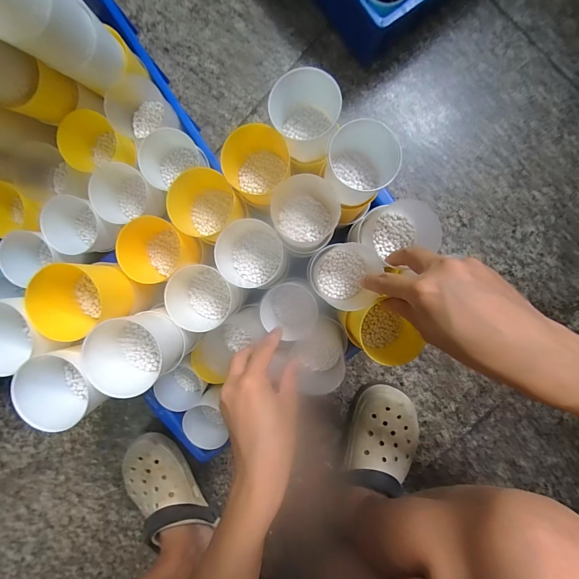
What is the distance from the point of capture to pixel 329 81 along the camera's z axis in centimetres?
28.9

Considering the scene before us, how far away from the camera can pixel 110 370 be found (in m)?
0.281

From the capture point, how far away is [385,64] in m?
0.482

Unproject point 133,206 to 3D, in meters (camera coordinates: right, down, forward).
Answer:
(-0.197, -0.105, 0.406)

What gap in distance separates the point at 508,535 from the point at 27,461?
712mm

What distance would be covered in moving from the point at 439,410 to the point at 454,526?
353 mm

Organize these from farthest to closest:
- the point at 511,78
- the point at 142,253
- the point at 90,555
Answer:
the point at 90,555 > the point at 511,78 > the point at 142,253

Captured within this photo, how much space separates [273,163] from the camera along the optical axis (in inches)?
13.45

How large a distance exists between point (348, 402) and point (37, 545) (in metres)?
0.612

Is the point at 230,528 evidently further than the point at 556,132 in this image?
No

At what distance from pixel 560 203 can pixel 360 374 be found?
400 millimetres

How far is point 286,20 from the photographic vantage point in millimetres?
486

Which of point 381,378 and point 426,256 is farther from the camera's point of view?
point 381,378

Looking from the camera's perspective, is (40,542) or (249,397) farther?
(40,542)

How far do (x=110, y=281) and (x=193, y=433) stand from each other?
24.8 cm

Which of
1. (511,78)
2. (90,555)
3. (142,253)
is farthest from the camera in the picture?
(90,555)

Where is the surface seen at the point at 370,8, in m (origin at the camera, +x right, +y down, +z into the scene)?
(0.097, -0.337, 0.384)

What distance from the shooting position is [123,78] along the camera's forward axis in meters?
0.348

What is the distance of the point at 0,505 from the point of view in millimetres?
568

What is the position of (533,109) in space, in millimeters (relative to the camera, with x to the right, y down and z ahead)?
(363, -269, 478)

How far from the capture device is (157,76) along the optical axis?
40.0 cm

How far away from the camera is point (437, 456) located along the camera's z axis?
0.531 meters

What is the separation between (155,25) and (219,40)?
0.104 m
